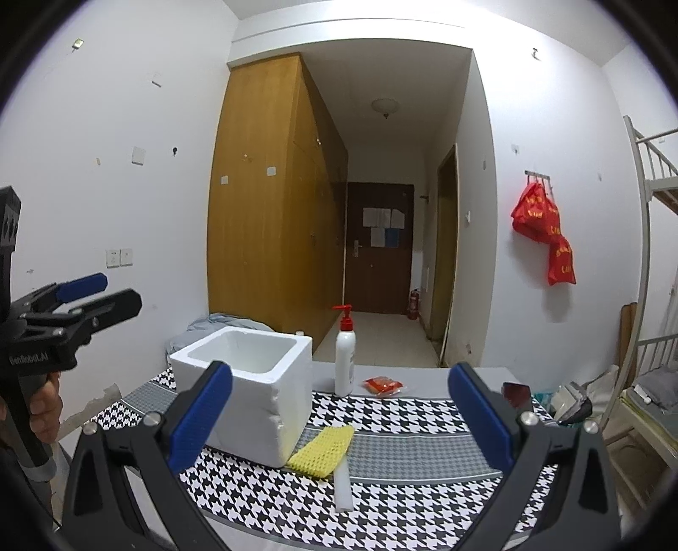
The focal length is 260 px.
Input: Distance of the spot at pixel (253, 343) relative to the spot at pixel (507, 279)? Use meters. No need to be exact.
Output: 1.4 m
Input: Would you say the spot at pixel (370, 508) lies more than 0.6 m from where the camera is? Answer yes or no.
Output: no
Input: Is it the spot at pixel (253, 343) or the spot at pixel (232, 204) that's closer to the camera?
Output: the spot at pixel (253, 343)
